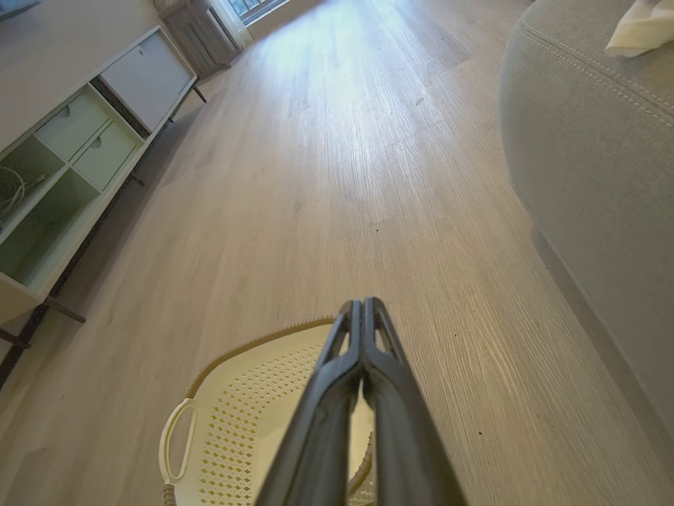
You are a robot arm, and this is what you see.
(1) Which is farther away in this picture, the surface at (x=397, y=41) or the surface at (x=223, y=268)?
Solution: surface at (x=397, y=41)
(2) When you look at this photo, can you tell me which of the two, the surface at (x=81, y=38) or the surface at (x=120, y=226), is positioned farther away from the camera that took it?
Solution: surface at (x=81, y=38)
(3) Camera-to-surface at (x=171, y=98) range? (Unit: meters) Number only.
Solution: 2.11
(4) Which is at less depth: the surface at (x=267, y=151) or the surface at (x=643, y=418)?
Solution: surface at (x=643, y=418)
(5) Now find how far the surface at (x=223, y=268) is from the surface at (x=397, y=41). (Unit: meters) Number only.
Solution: 1.29
